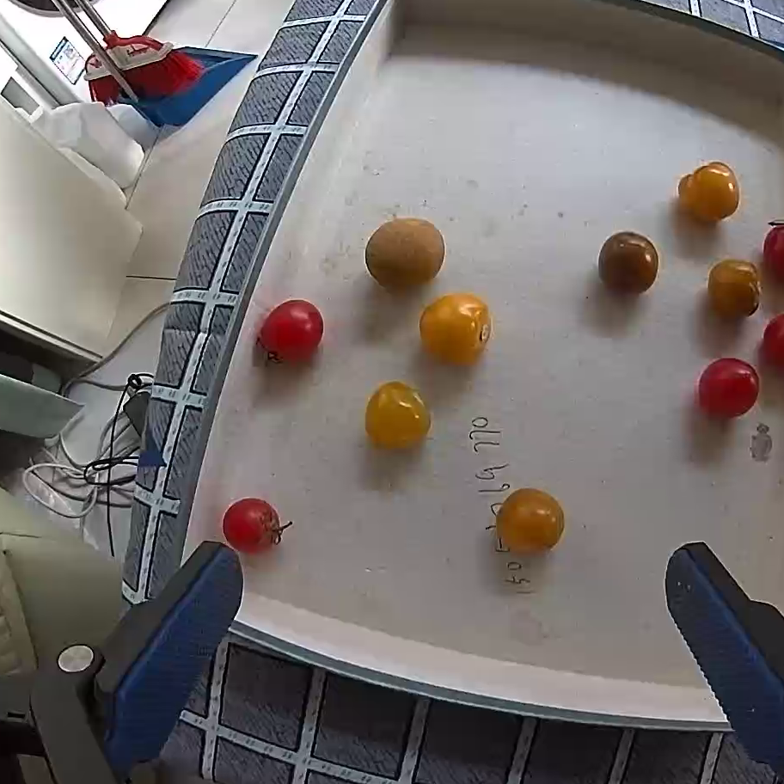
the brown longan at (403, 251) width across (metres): 0.028
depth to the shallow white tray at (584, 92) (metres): 0.215
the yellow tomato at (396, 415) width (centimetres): 2.1
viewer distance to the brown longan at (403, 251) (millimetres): 176
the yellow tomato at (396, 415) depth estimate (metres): 0.171
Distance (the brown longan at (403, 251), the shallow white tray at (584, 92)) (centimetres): 12.8
